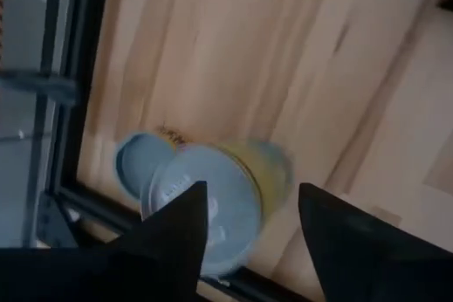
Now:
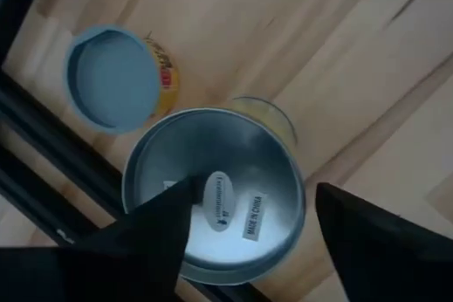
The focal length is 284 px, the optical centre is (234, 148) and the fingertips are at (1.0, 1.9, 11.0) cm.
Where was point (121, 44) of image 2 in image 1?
[147, 141]
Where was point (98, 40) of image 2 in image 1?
[131, 142]
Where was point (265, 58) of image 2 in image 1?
[252, 110]
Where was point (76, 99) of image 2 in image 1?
[125, 184]
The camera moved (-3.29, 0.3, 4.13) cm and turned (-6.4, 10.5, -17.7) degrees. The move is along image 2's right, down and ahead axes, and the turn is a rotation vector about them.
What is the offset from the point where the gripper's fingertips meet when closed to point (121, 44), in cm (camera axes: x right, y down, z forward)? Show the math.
Match in image 1: (147, 141)
Lens distortion: small
Corrected for the turn = (147, 141) rotated by (6.4, -10.5, 17.7) degrees = (97, 71)
Disparity in y = 71 - 44 = 27 px
Pixels from centre = 71 - 148 = -77 px
Depth = (focal length · move down - pixels from centre · move ahead) / disparity = (284 · 0.3 - (-77) · 4.13) / 27 = (85.2 - (-318.01)) / 27 = 403.21 / 27 = 14.9 cm
Right of the camera ≈ -6.0 cm
Down from the camera ≈ -5.6 cm
From the fingertips = (right, down, depth) - fingertips = (-6.0, -5.6, 14.9) - (1.0, 1.9, 11.0) = (-7.0, -7.5, 3.9) cm
Would the fingertips close on that exact spot? no
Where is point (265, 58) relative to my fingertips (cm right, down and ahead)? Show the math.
Match in image 1: (252, 110)
Lens distortion: small
Corrected for the turn = (252, 110) rotated by (6.4, -10.5, 17.7) degrees = (216, 77)
Disparity in x = 216 - 265 = -49 px
Pixels from centre = 216 - 234 = -18 px
Depth = (focal length · move right - pixels from centre · move ahead) / disparity = (284 · (-3.29) - (-18) · 4.13) / (-49) = (-934.36 - (-74.34)) / (-49) = -860.02 / (-49) = 17.6 cm
Right of the camera = (x - centre x) · depth / focal length = (265 - 234) · 17.6 / 284 = 1.9 cm
Down from the camera = (y - centre y) · depth / focal length = (58 - 148) · 17.6 / 284 = -5.6 cm
From the fingertips = (right, down, depth) - fingertips = (1.9, -5.6, 17.6) - (1.0, 1.9, 11.0) = (0.9, -7.5, 6.6) cm
Would the fingertips close on that exact spot? no
